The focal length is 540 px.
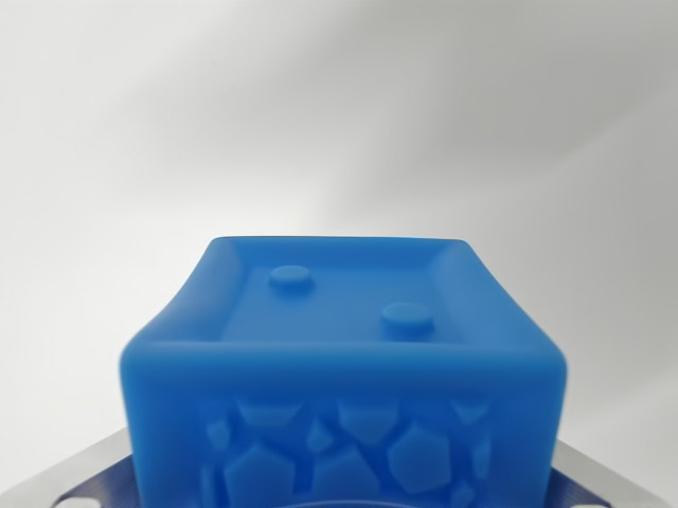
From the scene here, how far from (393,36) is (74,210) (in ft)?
0.486

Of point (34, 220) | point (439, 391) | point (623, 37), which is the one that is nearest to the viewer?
point (439, 391)

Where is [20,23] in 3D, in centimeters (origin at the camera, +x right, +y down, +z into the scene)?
(-12.4, -8.8, 20.4)

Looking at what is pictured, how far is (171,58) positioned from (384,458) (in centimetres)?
18.5

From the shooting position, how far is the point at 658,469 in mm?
263

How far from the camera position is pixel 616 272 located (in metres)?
0.233

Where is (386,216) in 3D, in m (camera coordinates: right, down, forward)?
(0.016, -0.017, 0.226)

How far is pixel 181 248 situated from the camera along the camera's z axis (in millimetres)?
231

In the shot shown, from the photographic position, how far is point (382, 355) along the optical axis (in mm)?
69

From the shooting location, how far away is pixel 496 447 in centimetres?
7.3

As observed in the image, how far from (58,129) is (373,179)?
12.8cm

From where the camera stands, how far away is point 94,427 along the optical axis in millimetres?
259

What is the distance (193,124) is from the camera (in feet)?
0.707

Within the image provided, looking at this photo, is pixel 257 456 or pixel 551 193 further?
pixel 551 193

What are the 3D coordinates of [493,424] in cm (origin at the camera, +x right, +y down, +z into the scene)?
(1.9, 2.3, 7.2)

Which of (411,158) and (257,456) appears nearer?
(257,456)

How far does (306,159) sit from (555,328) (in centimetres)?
13.3

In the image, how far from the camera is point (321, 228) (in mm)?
228

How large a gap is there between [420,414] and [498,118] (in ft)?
0.557

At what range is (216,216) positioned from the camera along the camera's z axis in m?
0.227

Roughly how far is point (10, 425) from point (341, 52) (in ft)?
0.761

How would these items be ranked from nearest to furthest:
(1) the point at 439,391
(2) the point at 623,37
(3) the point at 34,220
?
(1) the point at 439,391 < (2) the point at 623,37 < (3) the point at 34,220

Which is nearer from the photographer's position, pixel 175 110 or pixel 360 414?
pixel 360 414
